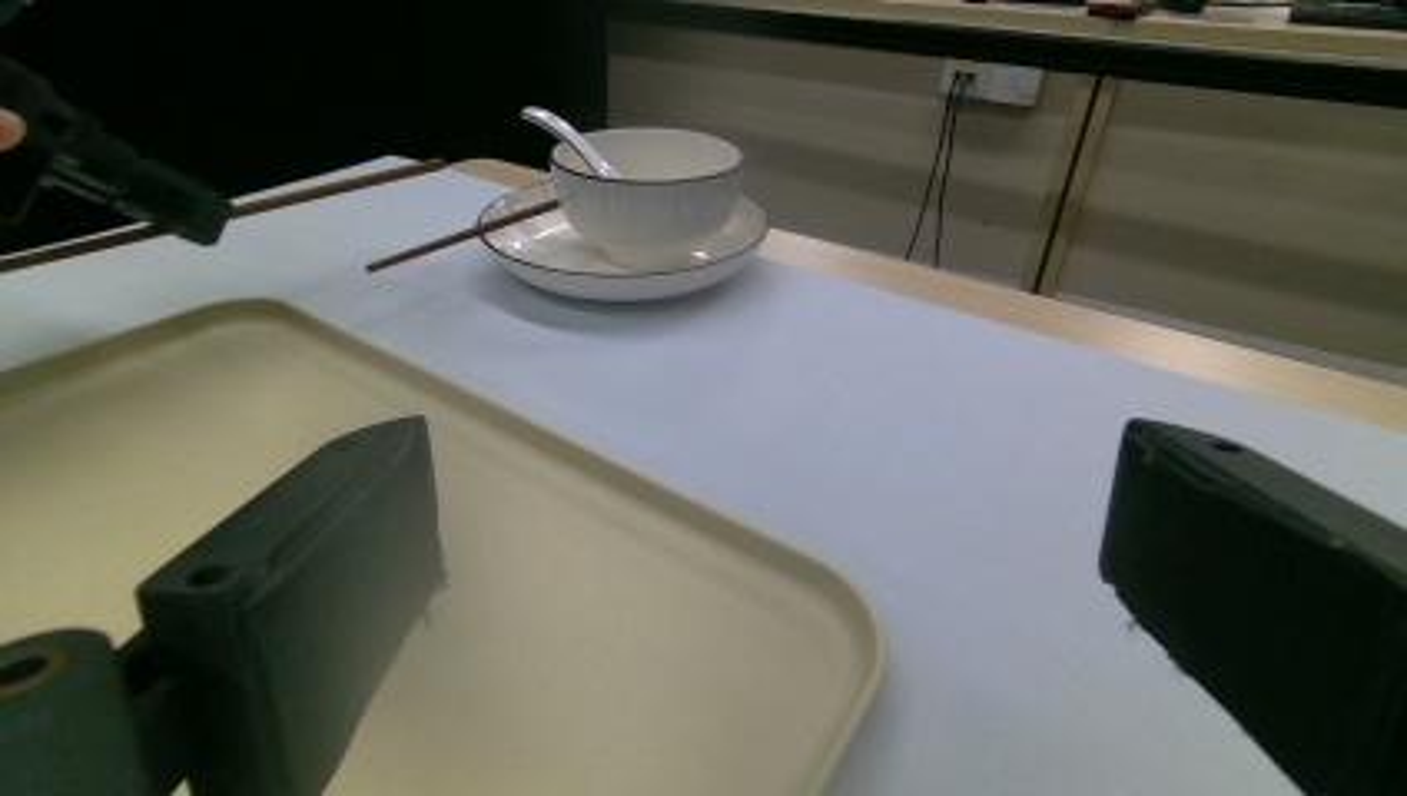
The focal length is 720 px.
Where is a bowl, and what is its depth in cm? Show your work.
Pixel: (652, 210)
Endpoints: (562, 199), (738, 199)
Size in pixels = 738 - 562 = 176 px
Real size ≈ 9.8 cm
Distance from the camera = focal length * real size / size in pixels = 720 * 9.8 / 176 = 40.1 cm
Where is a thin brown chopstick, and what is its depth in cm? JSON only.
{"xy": [413, 170], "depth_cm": 54.5}
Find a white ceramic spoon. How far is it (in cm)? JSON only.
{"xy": [535, 114], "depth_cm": 44.1}
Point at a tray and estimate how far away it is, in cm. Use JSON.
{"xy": [648, 655], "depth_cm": 21.6}
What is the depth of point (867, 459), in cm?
29.8
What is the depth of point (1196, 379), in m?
0.354
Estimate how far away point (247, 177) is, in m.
0.880
